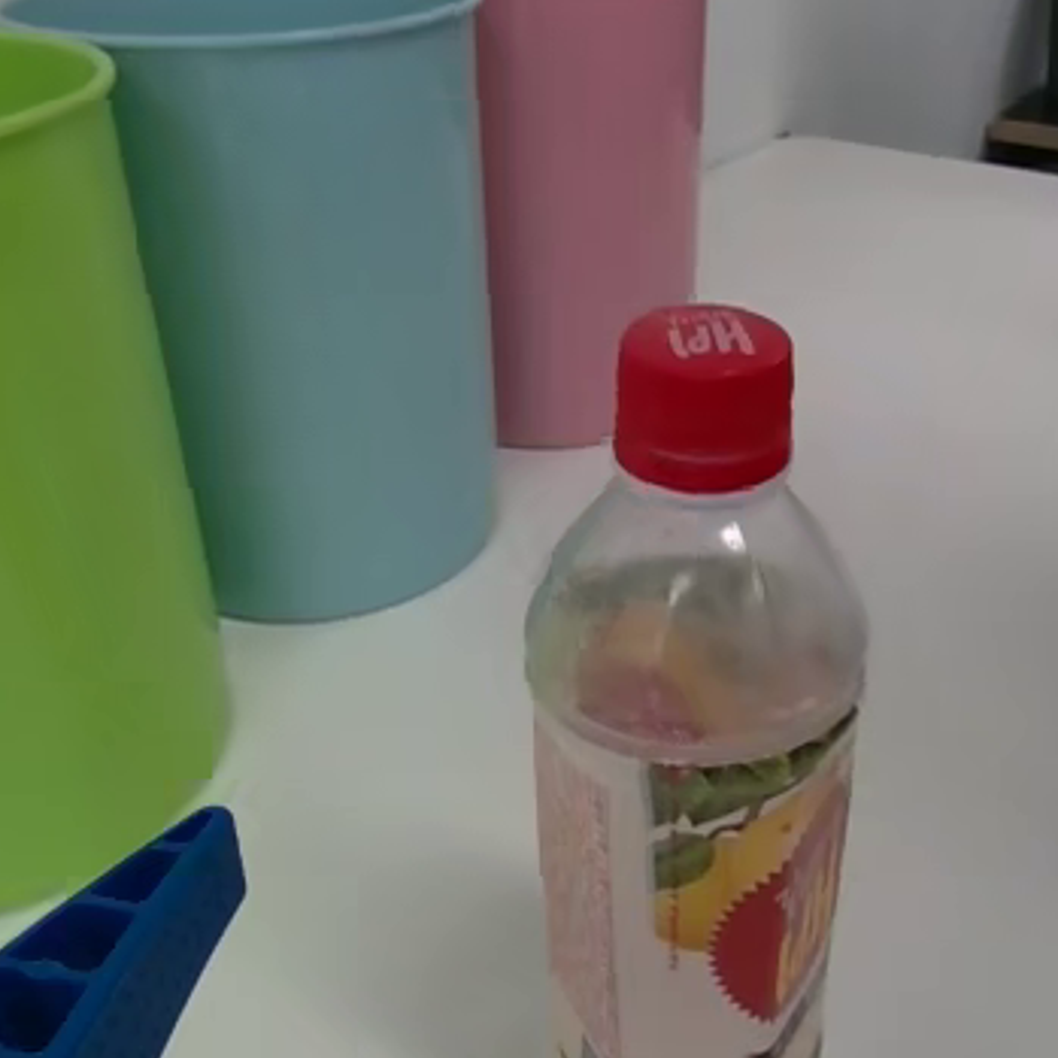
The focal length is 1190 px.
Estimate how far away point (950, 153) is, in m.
1.519
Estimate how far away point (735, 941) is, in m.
0.239
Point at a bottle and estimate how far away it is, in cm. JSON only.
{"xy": [695, 680], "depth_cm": 20.6}
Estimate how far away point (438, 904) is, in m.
0.358
